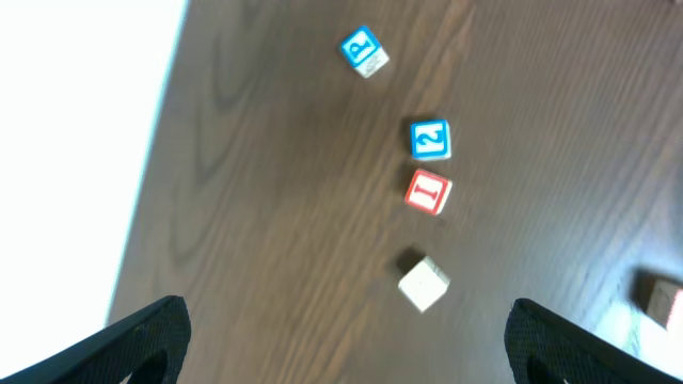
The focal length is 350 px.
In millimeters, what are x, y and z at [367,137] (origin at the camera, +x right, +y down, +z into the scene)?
(24, -55, 344)

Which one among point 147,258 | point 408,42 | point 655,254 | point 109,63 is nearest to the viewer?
point 655,254

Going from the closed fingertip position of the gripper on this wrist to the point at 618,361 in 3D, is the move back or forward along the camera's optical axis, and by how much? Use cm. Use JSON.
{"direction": "back", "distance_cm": 3.4}

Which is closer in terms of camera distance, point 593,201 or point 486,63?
point 593,201

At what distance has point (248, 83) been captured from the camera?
400mm

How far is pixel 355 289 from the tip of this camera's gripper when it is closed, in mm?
260

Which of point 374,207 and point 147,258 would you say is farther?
point 147,258

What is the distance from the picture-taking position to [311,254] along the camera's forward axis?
1.201 feet

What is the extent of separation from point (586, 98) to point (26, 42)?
1.672 ft

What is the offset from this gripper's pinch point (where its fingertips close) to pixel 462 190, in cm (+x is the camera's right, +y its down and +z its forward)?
(10.7, -3.6, 21.4)

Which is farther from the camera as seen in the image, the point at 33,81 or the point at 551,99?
the point at 33,81

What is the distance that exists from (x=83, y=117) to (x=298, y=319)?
0.332 meters

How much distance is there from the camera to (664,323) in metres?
0.236

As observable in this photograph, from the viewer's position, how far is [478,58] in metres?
0.306

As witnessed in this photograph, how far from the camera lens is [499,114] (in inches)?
11.77

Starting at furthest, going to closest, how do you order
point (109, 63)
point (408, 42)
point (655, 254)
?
point (109, 63) → point (408, 42) → point (655, 254)

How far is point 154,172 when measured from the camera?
456 millimetres

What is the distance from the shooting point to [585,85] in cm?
27.5

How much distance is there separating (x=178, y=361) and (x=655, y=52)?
0.358m

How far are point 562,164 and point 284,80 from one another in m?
0.283

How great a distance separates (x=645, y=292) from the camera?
25.9 cm

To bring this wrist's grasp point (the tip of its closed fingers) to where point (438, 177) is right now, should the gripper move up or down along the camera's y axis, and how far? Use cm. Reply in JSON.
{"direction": "up", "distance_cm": 4.6}

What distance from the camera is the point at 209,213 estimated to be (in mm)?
419

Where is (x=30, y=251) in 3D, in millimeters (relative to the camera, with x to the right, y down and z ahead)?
(-360, 67, 393)

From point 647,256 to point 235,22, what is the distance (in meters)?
0.461

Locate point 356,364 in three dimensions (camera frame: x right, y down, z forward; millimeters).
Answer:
(13, 172, 345)

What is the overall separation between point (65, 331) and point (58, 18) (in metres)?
0.384
